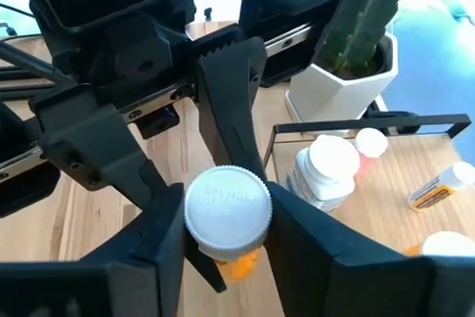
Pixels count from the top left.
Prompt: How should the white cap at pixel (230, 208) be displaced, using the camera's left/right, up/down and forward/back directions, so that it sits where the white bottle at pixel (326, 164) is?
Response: Right: 9.3 centimeters, up: 0.1 centimeters, forward: 15.4 centimeters.

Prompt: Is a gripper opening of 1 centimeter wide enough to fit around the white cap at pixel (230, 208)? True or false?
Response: False.

